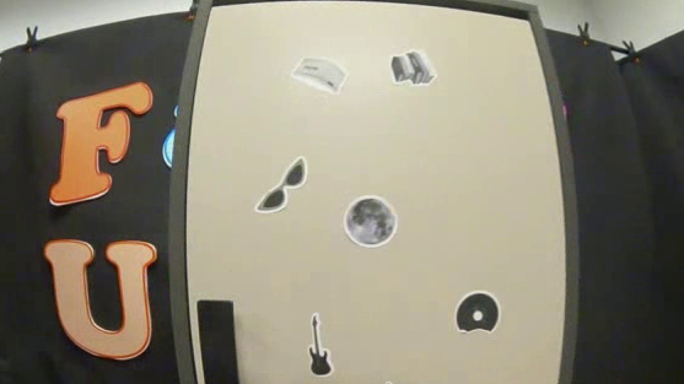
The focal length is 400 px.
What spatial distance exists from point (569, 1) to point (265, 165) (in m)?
1.998

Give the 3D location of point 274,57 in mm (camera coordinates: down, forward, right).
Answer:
(-156, 372, -68)

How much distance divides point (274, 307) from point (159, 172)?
2.164 feet

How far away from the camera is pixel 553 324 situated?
0.337 m

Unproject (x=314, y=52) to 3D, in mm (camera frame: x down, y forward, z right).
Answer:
(-162, 376, -28)

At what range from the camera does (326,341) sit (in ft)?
1.052

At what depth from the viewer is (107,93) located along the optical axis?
86.2cm

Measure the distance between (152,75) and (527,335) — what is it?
1007 mm

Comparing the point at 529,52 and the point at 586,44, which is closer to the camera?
the point at 529,52

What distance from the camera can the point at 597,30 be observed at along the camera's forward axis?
1.547 m

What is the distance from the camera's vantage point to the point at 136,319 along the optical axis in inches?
29.92

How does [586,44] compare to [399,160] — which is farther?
[586,44]

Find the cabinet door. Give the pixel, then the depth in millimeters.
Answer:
(375, 271), 337 millimeters

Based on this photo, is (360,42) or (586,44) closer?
(360,42)

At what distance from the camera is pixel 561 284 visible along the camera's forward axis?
0.347 meters

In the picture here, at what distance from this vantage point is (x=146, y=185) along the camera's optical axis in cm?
83.3

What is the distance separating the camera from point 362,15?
15.32 inches

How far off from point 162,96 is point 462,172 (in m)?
0.805
